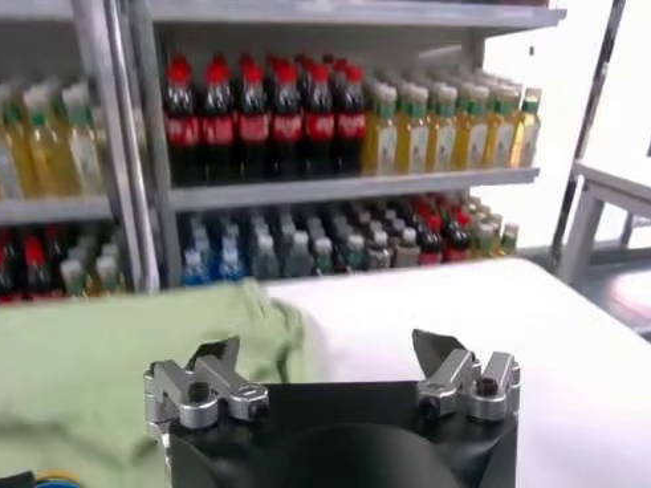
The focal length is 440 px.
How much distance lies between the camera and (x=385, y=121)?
37.80 inches

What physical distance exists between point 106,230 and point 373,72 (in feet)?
2.65

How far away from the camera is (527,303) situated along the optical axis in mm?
432

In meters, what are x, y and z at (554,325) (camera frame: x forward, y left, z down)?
(0.399, -0.207, 0.074)

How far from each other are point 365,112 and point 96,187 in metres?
0.58

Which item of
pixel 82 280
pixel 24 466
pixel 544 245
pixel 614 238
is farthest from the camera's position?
pixel 614 238

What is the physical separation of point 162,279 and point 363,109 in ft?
1.82

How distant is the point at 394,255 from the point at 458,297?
2.111 feet

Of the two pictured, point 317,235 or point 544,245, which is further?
point 544,245

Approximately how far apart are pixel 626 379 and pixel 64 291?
99.0cm

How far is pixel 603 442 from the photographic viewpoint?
28.5cm

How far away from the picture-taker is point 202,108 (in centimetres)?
87.4

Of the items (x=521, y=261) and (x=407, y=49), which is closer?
(x=521, y=261)

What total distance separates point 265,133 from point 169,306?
23.14 inches

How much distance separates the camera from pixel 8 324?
370 mm

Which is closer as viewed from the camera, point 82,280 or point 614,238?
point 82,280

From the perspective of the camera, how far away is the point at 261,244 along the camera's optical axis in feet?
3.24

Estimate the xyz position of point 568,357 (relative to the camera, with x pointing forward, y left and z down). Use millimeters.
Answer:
(360, -198, 93)

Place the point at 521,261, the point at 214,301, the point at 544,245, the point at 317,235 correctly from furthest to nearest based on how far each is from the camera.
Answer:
the point at 544,245, the point at 317,235, the point at 521,261, the point at 214,301

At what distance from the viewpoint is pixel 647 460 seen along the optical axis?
0.897ft

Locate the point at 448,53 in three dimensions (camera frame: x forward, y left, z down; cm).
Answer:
(128.9, -35.8, -55.4)

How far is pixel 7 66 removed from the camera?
3.328 feet

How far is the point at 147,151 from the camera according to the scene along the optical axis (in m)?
0.84
